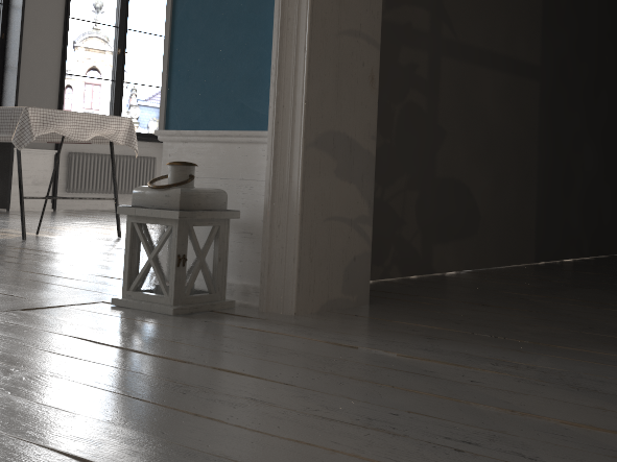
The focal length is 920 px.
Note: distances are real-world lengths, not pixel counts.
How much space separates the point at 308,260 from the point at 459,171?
6.11ft

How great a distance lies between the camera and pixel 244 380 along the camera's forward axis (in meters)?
2.08

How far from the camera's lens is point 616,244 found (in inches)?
258

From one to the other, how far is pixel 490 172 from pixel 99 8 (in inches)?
1789

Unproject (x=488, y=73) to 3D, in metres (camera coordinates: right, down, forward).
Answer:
(0.97, -0.85, 4.90)

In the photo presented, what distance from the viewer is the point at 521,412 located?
6.18 feet

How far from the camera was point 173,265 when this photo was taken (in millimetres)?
2950

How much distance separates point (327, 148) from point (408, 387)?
4.00 ft

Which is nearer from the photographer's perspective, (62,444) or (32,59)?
(62,444)

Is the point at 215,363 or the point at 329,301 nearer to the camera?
the point at 215,363

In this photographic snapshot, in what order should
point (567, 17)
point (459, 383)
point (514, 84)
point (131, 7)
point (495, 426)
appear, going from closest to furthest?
point (495, 426) → point (459, 383) → point (514, 84) → point (567, 17) → point (131, 7)

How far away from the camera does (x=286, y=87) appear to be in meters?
3.04

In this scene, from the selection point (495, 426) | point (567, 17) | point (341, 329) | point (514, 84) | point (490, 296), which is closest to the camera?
point (495, 426)

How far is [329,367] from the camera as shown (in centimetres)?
225

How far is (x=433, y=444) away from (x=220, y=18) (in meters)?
2.06

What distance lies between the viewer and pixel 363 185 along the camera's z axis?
10.8 ft

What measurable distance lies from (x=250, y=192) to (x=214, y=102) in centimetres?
37

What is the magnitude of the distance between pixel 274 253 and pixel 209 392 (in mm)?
1158

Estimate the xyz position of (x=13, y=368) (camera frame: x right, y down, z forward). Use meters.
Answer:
(-0.64, 0.30, 2.10)

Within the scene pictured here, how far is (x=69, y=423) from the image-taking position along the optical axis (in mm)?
1672

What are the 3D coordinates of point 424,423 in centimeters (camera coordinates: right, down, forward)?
(22, 35, 177)

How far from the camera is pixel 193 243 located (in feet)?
9.88

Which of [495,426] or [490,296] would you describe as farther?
[490,296]
